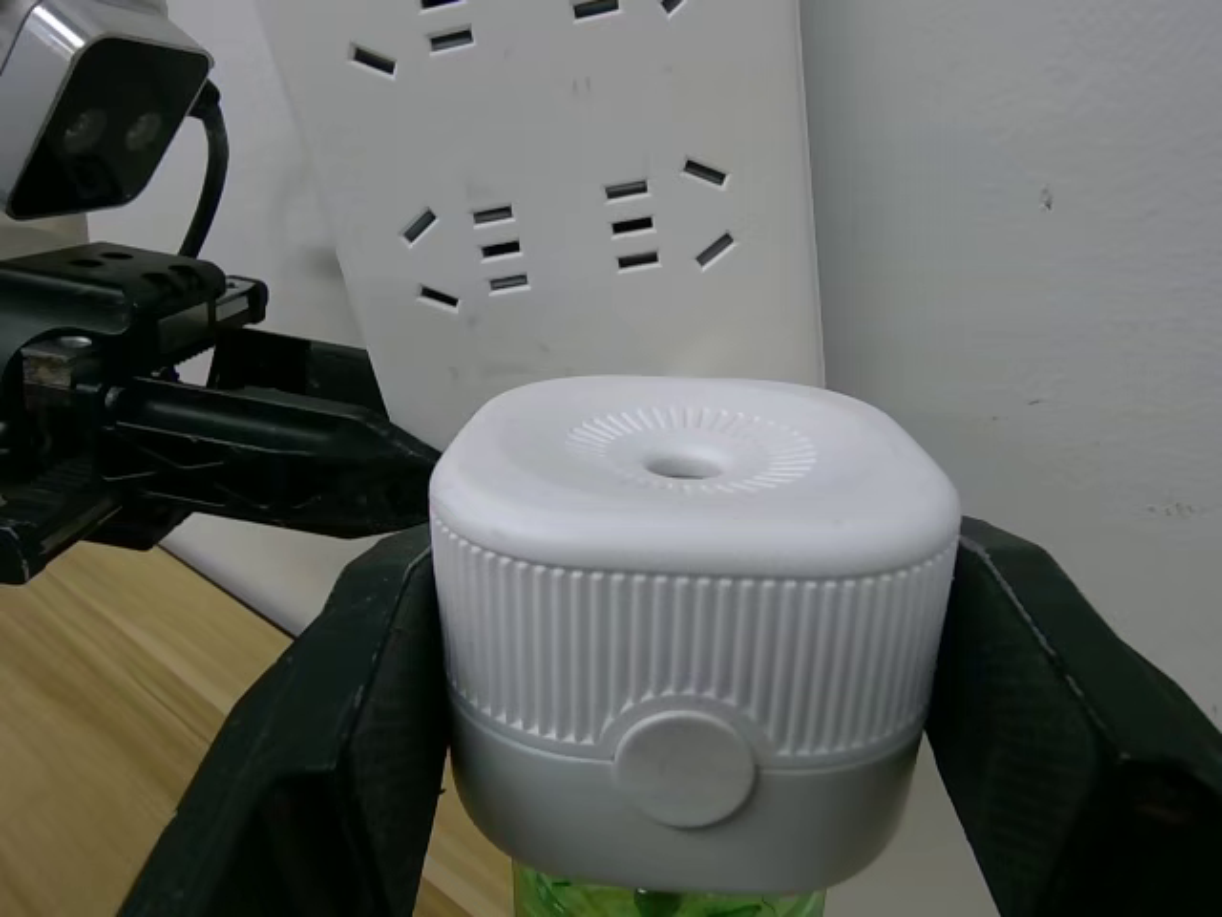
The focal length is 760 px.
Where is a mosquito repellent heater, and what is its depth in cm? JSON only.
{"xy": [692, 595], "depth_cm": 6.5}
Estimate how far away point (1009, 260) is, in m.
0.142
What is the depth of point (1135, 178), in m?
0.126
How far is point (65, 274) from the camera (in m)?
0.140
